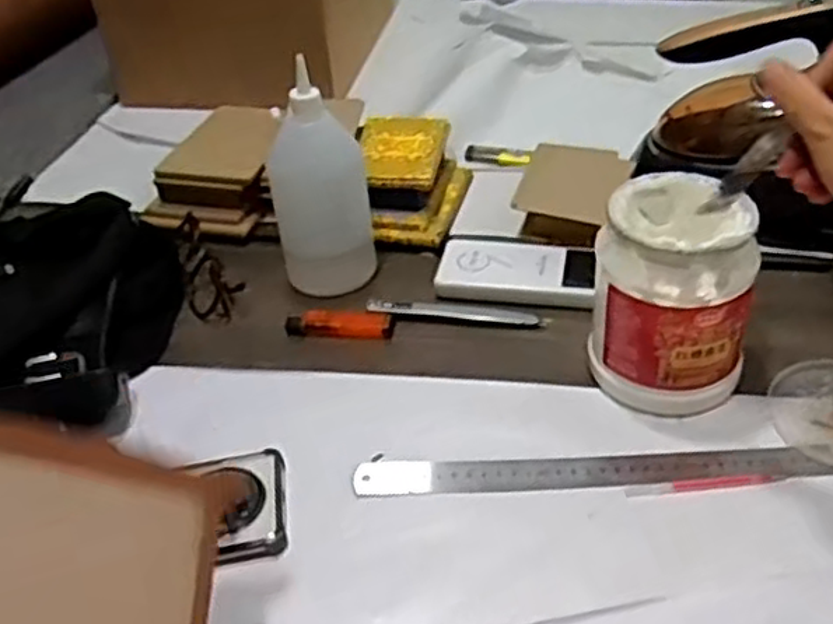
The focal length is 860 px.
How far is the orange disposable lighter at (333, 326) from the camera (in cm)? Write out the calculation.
Opposite edges: (286, 321), (393, 326)
True size: about 8.9 cm
Apparent size = sqrt((393 - 286)^2 + (326 - 321)^2) = 107 px
Distance from the camera = focal length * true size / apparent size = 860 * 8.9 / 107 = 71.5 cm
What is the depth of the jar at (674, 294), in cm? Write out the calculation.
Opposite edges: (674, 171), (674, 417)
True size: about 17.9 cm
Apparent size = 417 - 171 = 246 px
Distance from the camera = focal length * true size / apparent size = 860 * 17.9 / 246 = 62.6 cm
